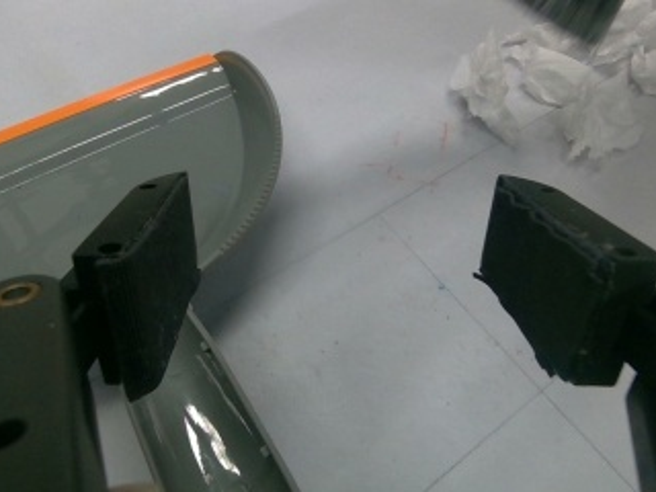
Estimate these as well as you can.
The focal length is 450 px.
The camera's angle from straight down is 32 deg.
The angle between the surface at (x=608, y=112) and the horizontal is 4 deg.
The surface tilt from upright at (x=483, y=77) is 88 deg.
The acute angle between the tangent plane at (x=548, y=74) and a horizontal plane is 14 deg.
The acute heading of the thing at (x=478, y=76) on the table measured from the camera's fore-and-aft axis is 2 deg.
